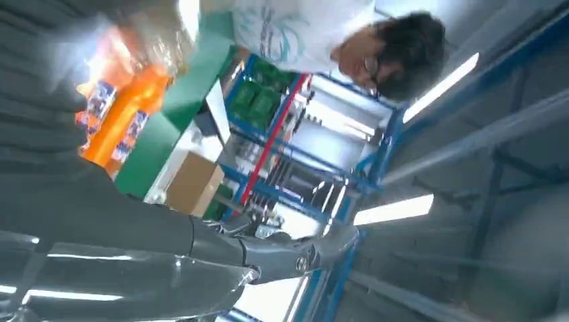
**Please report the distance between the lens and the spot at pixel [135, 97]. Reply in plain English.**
The z-distance from the camera to the spot at pixel [135, 97] is 47.6 cm.

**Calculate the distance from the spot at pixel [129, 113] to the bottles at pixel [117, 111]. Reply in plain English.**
Taking depth into account, the spot at pixel [129, 113] and the bottles at pixel [117, 111] are 1.9 cm apart.

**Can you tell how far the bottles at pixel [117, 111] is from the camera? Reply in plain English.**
The depth of the bottles at pixel [117, 111] is 45.7 cm.

